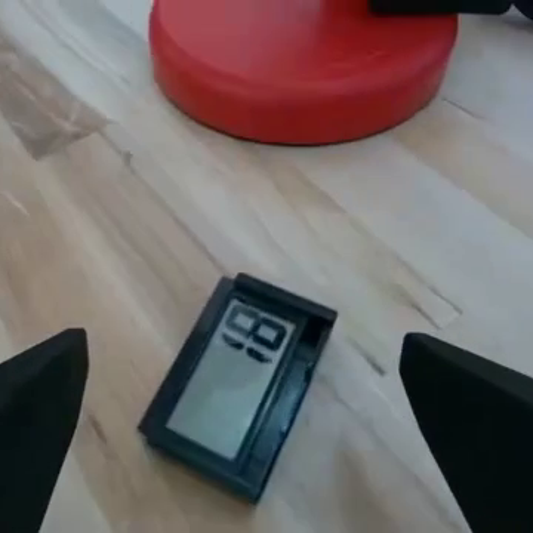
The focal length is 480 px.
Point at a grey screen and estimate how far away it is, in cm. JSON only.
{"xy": [242, 387], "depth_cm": 14.2}
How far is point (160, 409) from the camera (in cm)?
14.0
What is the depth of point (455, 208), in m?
0.187
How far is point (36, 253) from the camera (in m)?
0.189
